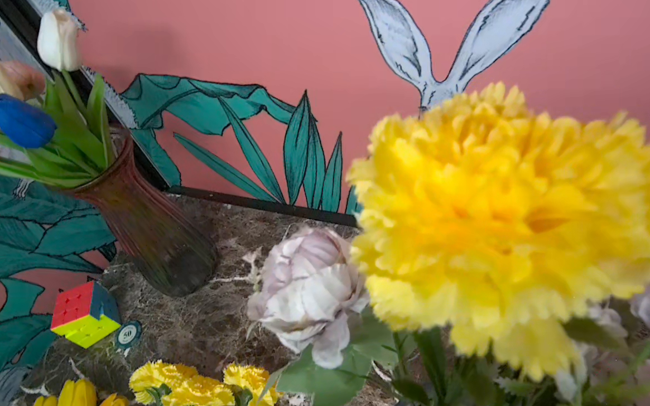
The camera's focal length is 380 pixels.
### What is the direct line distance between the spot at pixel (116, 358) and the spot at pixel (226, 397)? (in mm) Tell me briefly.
Straight line: 213 mm.

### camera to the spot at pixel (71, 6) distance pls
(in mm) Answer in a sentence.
The depth is 522 mm.

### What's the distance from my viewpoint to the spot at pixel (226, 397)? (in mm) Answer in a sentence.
The spot at pixel (226, 397) sits about 395 mm away.

